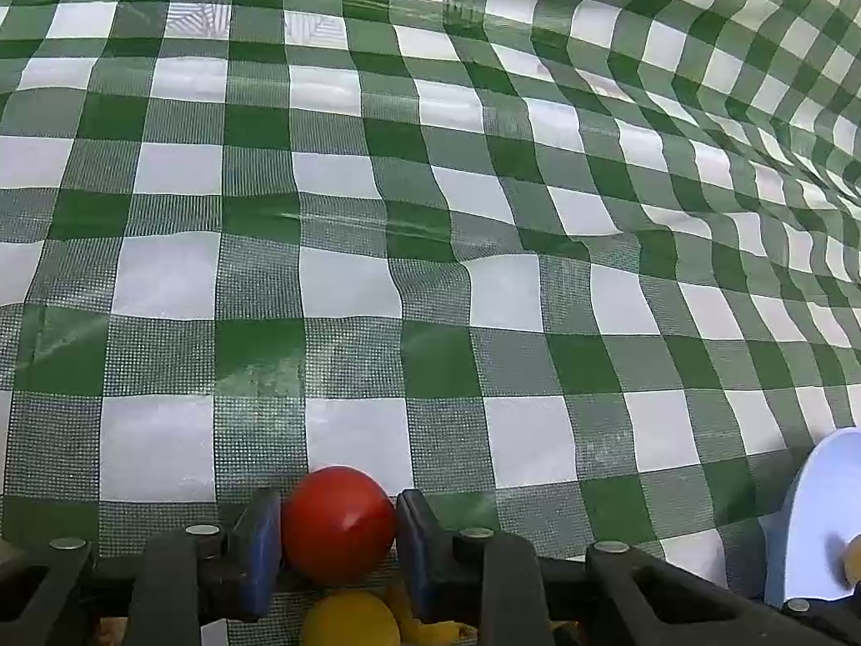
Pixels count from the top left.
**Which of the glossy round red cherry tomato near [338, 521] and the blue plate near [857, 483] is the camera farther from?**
The blue plate.

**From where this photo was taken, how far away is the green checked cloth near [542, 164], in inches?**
Roughly 11.1in.

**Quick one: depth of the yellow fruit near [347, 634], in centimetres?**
Roughly 14.0cm.

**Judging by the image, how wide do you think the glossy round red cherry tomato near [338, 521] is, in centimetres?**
Roughly 2.8cm.

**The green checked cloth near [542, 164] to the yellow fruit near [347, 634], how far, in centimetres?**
Roughly 23.5cm.

